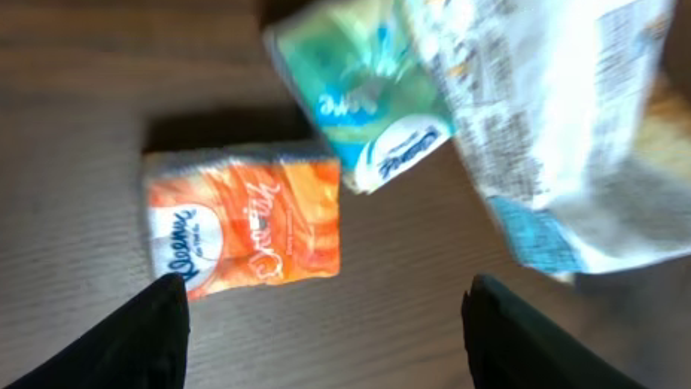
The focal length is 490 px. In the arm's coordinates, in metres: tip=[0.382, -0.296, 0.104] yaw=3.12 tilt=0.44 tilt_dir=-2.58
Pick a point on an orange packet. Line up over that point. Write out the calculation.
Orange packet: pixel (240, 198)
Spot straight below the gripper: (232, 176)
Error right in the image ≈ 0.002 m
Error up in the image ≈ -0.009 m
Image right, in the arm's axes = (cos(yaw), sin(yaw)) = (cos(3.12), sin(3.12)) = (-1.000, 0.022)
Image up, in the arm's axes = (-sin(yaw), cos(yaw)) = (-0.022, -1.000)
Move = error right * image right + error up * image up = 0.002 * (-1.000, 0.022) + (-0.009) * (-0.022, -1.000) = (-0.002, 0.009) m
Target = tip + move = (0.382, -0.296) + (-0.002, 0.009) = (0.380, -0.287) m
Length of the move = sqrt((-0.002)^2 + 0.009^2) = 0.009 m
Lined up before moving (within 0.02 m)? 0.009 < 0.02, so yes
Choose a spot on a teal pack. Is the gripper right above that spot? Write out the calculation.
Teal pack: pixel (359, 84)
Spot straight below the gripper: (232, 176)
Error right in the image ≈ 0.046 m
Error up in the image ≈ 0.032 m
Image right, in the arm's axes = (cos(yaw), sin(yaw)) = (cos(3.12), sin(3.12)) = (-1.000, 0.022)
Image up, in the arm's axes = (-sin(yaw), cos(yaw)) = (-0.022, -1.000)
Move = error right * image right + error up * image up = 0.046 * (-1.000, 0.022) + 0.032 * (-0.022, -1.000) = (-0.047, -0.031) m
Target = tip + move = (0.382, -0.296) + (-0.047, -0.031) = (0.335, -0.327) m
Length of the move = sqrt((-0.047)^2 + (-0.031)^2) = 0.056 m
Lined up (within 0.02 m)? 0.056 >= 0.02, so no
